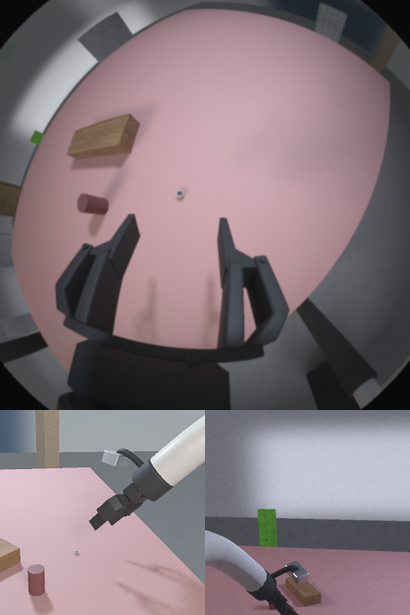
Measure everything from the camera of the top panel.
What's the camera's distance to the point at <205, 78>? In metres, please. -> 0.226
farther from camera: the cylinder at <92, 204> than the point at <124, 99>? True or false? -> false
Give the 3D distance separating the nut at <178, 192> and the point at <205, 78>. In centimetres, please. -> 21.7
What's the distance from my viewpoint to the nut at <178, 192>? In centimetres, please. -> 20.1
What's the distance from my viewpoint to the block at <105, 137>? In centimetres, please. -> 21.1
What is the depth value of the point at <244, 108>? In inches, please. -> 8.0
